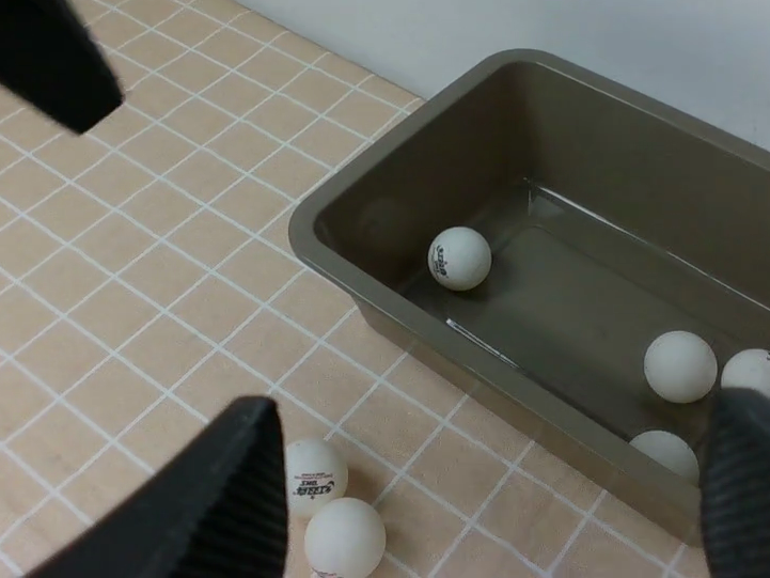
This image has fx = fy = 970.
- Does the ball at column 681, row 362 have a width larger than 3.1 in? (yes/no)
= No
